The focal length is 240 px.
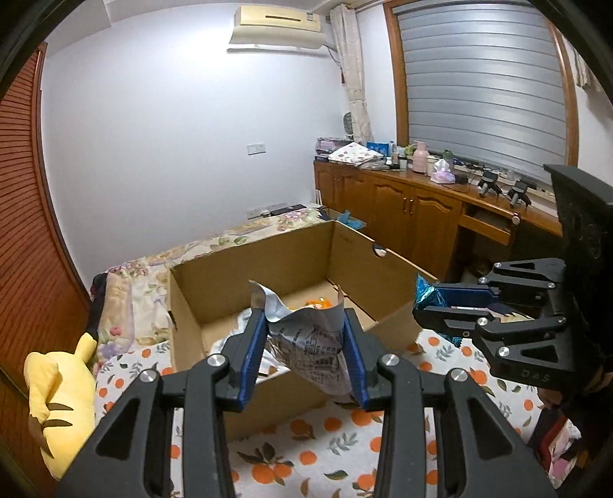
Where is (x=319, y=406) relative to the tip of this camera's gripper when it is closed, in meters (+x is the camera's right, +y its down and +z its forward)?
(0.018, 0.152, 0.117)

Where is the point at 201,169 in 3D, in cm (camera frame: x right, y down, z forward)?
(-86.3, -70.5, 173.8)

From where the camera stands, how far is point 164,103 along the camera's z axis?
1318mm

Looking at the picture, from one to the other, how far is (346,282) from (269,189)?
1.89 meters

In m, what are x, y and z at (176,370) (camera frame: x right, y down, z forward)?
(-0.113, 0.103, 0.168)

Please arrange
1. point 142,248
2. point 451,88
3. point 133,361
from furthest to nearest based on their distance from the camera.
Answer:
1. point 142,248
2. point 451,88
3. point 133,361

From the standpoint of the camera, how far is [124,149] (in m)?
1.30

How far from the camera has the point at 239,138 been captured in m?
1.79

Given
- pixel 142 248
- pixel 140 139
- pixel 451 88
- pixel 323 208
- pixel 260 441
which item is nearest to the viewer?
pixel 260 441

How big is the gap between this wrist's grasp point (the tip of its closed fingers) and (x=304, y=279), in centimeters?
31.8

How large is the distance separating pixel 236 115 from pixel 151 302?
1623 mm

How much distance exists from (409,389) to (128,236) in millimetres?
2177

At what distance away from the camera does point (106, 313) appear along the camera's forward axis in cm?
60.9

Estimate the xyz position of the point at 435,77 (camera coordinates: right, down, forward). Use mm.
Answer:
(1005, -1360, 1211)

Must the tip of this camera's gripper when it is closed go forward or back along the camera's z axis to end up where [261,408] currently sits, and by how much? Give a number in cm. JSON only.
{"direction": "forward", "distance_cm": 5.4}

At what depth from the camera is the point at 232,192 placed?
6.471 ft

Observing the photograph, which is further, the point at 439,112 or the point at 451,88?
the point at 439,112

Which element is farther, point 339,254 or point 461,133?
point 461,133

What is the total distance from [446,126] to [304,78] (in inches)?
53.67

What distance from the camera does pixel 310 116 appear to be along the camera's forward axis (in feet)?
6.60

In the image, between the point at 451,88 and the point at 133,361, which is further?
the point at 451,88

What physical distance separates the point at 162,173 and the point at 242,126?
2.567 feet

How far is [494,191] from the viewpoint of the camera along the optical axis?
109.8 cm

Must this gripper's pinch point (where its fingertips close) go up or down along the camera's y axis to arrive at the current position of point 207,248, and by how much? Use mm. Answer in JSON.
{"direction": "up", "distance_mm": 69}

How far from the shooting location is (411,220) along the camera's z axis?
1468mm

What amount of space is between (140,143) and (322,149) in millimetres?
1638

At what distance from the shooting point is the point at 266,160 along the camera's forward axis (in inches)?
78.94
